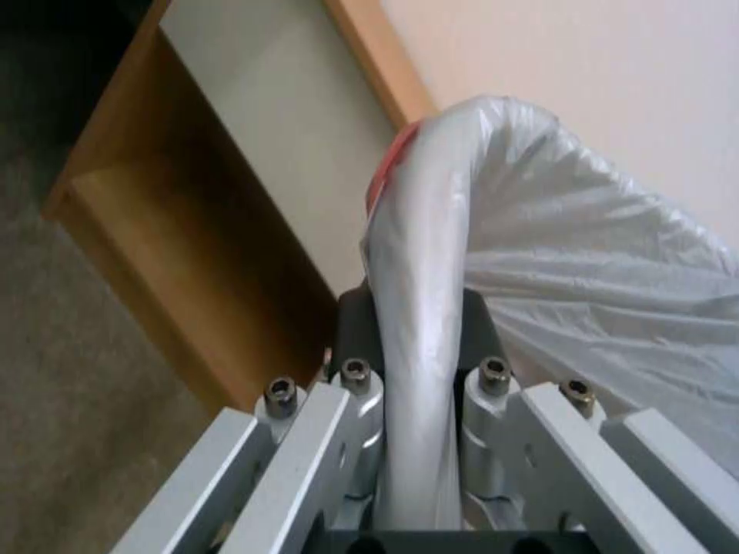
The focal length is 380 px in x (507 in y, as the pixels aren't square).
Which is further off, the point at (195, 40) or the point at (164, 347)? Reply in plain English.

The point at (164, 347) lies farther out.

How much distance separates the camera from the point at (286, 302)? Reply in plain English.

Around 70.8cm.

The point at (71, 383) — depth? Reply in plain English.

About 43.7cm from the camera.

In terms of distance to the camera, which is greater: the point at (325, 107) or the point at (51, 235)? Reply in plain English.

I think the point at (51, 235).

